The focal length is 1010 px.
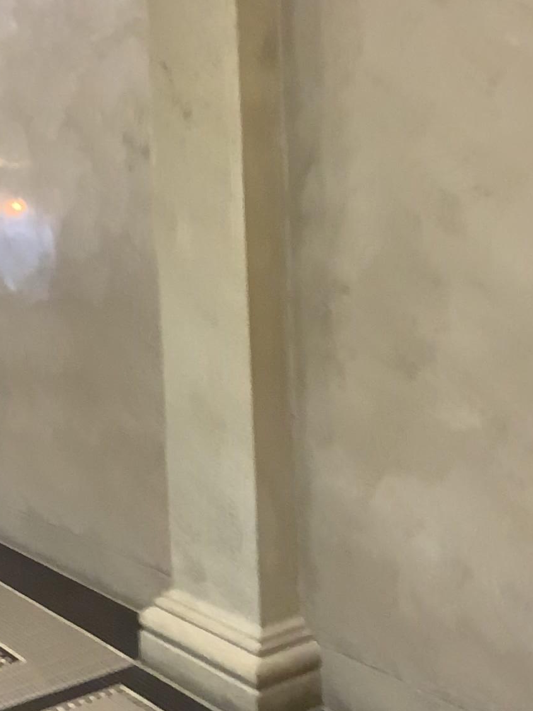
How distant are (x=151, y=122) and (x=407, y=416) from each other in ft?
4.66

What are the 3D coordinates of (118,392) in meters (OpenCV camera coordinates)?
(-0.63, 0.16, 4.28)

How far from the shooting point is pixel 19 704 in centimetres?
349

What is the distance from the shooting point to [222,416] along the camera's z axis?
132 inches

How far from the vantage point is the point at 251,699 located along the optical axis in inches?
129

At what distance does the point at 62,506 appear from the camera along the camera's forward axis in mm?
4839

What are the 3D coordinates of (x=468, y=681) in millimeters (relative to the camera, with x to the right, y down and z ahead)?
(572, 920, 2860)

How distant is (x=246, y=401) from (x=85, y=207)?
152cm

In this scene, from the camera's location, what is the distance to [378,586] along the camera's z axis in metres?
3.11

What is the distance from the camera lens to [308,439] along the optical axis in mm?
3335

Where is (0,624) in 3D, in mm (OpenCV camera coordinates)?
(-1112, 1122, 4226)

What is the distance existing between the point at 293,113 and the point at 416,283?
0.75 meters

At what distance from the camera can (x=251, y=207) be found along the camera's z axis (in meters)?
3.18

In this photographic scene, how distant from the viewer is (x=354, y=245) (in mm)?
3040

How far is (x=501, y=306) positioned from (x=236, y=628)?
147 centimetres

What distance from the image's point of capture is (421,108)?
277 centimetres

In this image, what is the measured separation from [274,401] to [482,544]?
877mm
